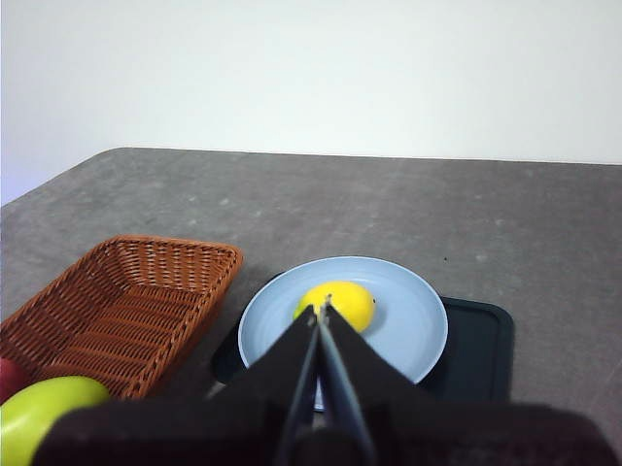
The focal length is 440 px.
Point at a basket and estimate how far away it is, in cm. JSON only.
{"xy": [126, 313], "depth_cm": 49.3}
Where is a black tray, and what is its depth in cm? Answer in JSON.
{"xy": [471, 371], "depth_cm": 38.3}
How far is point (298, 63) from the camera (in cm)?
75.0
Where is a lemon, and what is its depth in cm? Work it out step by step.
Pixel: (351, 298)
Edge pixels: (302, 296), (373, 311)
Size in the image = sqrt((373 - 302)**2 + (311 - 296)**2) = 73 px
Real size ~ 6.8 cm
Distance from the camera = focal length * real size / size in the image = 440 * 6.8 / 73 = 41.0 cm
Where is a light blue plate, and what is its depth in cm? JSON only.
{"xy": [406, 332], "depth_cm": 41.9}
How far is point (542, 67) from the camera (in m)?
0.627
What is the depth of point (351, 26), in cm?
68.7
